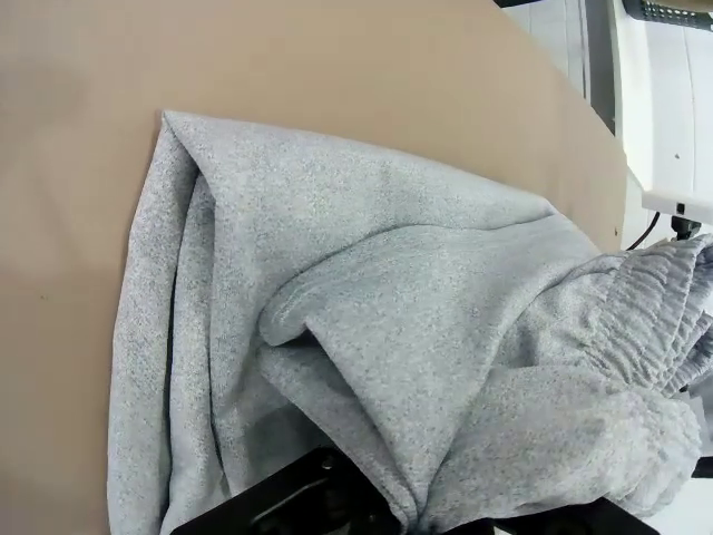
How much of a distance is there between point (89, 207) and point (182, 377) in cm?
5.9

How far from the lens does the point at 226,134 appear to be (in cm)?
11.1

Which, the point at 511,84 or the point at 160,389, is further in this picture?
the point at 511,84

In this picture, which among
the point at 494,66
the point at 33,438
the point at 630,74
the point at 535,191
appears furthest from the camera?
the point at 630,74

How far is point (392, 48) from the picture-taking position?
0.168m

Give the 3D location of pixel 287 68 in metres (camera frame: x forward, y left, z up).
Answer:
(0.135, 0.025, 0.076)

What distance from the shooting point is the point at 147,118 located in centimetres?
10.7

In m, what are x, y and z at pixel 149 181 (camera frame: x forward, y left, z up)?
(0.107, 0.061, 0.027)

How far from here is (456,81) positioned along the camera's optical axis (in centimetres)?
20.4

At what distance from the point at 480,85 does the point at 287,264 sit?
17.7cm

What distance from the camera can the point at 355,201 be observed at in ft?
0.445

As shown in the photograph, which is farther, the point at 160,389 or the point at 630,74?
the point at 630,74

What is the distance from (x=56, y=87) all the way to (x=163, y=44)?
0.037 metres

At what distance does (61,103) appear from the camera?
0.087 m

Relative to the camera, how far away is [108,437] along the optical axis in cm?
10.8

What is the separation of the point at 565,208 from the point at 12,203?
1.347 feet

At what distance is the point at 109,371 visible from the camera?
0.112 metres
